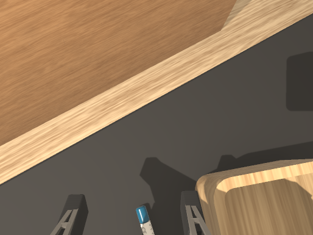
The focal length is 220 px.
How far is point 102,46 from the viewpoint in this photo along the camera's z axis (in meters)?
0.637

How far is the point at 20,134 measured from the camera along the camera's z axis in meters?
0.873

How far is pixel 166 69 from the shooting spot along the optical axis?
3.161ft

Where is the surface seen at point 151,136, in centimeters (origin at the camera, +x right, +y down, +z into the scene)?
(-0.4, 1.6, 19.0)

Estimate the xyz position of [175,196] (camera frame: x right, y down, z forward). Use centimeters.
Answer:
(1.5, 6.4, 18.0)

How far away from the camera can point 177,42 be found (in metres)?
0.882

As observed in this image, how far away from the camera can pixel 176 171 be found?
0.184 meters

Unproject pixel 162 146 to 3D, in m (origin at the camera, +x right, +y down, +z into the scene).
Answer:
(0.006, 0.024, 0.189)

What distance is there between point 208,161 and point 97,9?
1.510ft

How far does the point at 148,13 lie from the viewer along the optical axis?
613 mm

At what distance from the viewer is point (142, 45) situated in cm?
75.5

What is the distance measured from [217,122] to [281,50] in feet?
0.318

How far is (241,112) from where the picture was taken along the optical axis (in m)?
0.197

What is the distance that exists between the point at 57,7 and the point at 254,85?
1.384 ft

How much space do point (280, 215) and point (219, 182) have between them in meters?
0.085

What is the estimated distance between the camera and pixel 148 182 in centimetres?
18.2
